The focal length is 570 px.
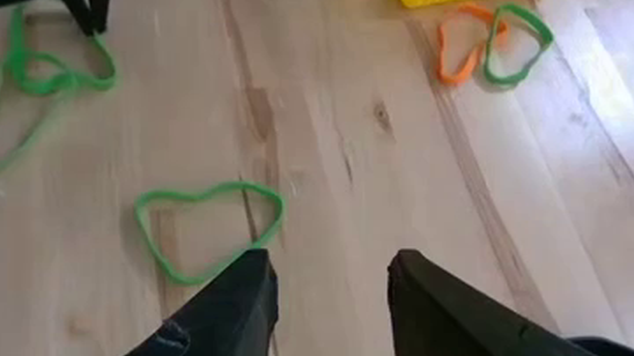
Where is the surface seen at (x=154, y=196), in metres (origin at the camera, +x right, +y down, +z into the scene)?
(-0.074, 0.008, 0.255)

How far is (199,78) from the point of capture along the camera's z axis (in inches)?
11.52

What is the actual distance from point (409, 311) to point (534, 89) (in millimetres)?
299

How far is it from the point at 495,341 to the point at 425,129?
254 millimetres

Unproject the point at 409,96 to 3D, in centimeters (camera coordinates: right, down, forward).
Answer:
(5.2, -4.6, 32.6)

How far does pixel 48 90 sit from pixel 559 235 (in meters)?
0.269

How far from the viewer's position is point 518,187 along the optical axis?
0.317 m

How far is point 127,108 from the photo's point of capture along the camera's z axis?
0.897ft

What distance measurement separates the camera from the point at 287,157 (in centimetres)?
28.5

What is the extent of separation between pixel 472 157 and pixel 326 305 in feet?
0.402

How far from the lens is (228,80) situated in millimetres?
297

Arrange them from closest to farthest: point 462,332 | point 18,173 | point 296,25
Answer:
point 462,332, point 18,173, point 296,25

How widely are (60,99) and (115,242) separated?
78mm

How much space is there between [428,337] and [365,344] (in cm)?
17.3

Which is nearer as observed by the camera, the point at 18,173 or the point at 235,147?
the point at 18,173

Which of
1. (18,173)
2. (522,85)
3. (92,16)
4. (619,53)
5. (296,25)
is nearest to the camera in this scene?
(18,173)

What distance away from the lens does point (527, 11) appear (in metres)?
0.387

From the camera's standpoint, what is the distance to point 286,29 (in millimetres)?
324

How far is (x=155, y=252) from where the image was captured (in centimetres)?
24.3

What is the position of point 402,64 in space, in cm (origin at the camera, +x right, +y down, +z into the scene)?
(4.9, -6.6, 33.6)

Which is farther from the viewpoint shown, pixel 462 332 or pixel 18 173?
pixel 18 173

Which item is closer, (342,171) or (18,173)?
(18,173)

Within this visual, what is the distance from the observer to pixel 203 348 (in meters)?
0.066
